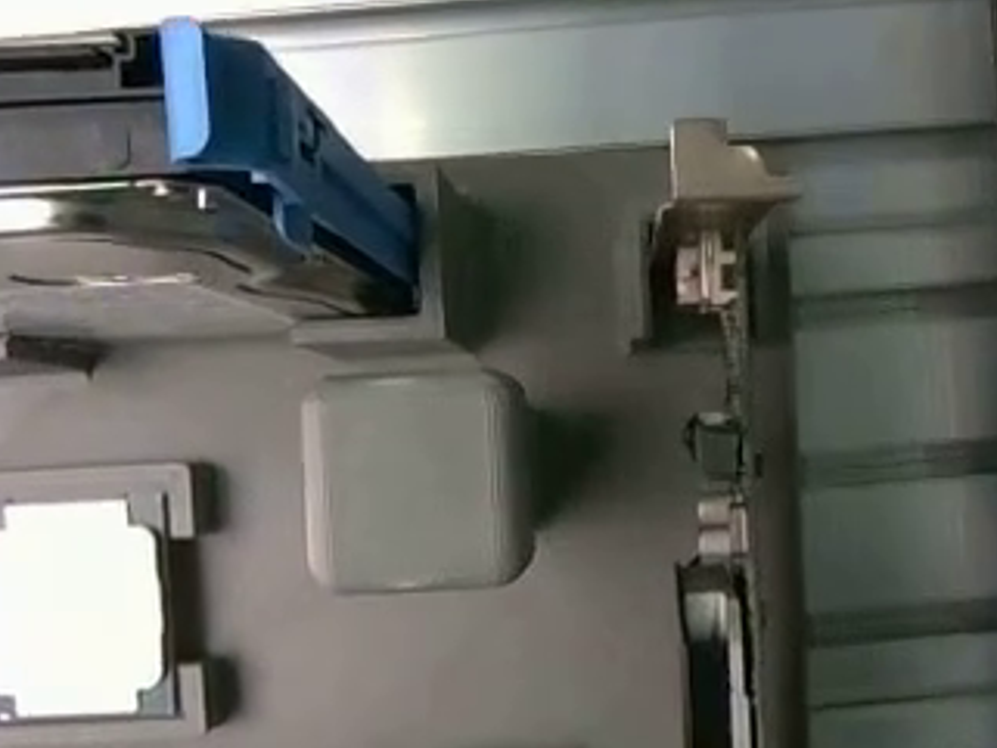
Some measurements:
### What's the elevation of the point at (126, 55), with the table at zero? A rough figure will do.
15 centimeters.

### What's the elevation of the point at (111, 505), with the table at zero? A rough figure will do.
2 centimeters.

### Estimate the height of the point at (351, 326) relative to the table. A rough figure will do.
5 centimeters.

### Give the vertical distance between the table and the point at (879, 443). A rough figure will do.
0 centimeters.

